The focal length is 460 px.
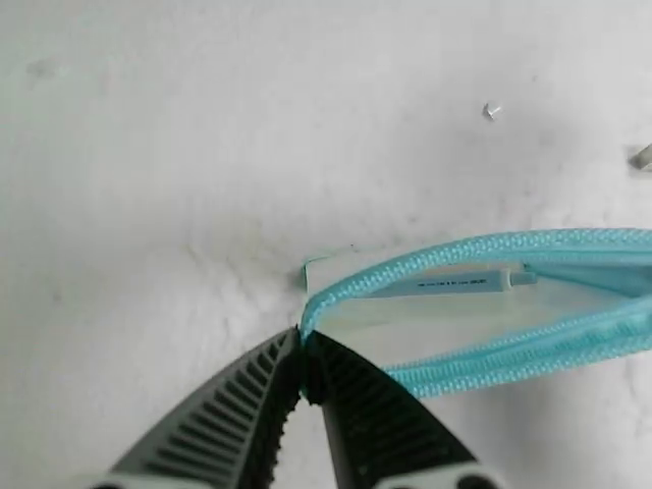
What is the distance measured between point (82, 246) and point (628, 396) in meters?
0.368

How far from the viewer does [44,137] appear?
1.023 feet

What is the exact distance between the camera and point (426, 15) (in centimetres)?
32.5

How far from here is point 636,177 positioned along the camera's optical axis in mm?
314

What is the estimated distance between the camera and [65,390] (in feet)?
0.961

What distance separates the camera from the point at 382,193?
311mm

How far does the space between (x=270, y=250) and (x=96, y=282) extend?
0.114 meters

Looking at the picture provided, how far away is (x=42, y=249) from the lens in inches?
11.95

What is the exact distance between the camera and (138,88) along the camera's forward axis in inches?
12.46

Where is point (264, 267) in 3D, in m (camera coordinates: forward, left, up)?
(0.304, 0.034, -0.019)

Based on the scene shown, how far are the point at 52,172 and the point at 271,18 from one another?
0.594 ft

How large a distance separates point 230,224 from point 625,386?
27.8 cm

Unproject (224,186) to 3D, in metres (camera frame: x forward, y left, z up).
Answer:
(0.310, 0.061, 0.035)

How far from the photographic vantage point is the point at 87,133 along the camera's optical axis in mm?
312
